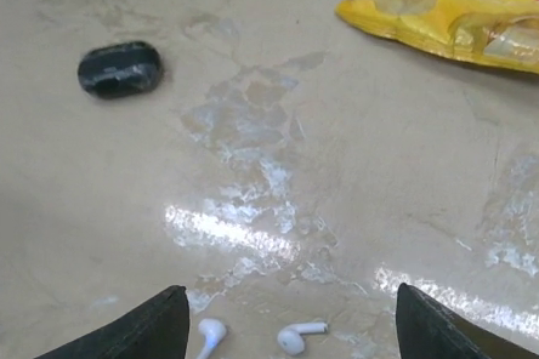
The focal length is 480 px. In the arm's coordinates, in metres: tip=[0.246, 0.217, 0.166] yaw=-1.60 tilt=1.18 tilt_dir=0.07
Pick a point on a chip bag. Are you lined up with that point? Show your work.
Chip bag: at (529, 6)
Going straight down, the gripper lands at: (350, 340)
Offset right in the picture ≈ 0.127 m
Offset up in the picture ≈ 0.209 m
Picture right, in the arm's axes = (cos(yaw), sin(yaw)) = (cos(-1.60), sin(-1.60)) = (-0.029, -1.000)
Picture up, in the arm's axes = (-sin(yaw), cos(yaw)) = (1.000, -0.029)
Move = offset right · picture right + offset up · picture up = 0.127 · (-0.029, -1.000) + 0.209 · (1.000, -0.029) = (0.205, -0.133) m
Target = tip + move = (0.246, 0.217) + (0.205, -0.133) = (0.451, 0.084) m
Distance to move = √(0.205² + (-0.133)²) = 0.244 m
Lined up (within 0.02 m)? 0.244 ≥ 0.02, so no
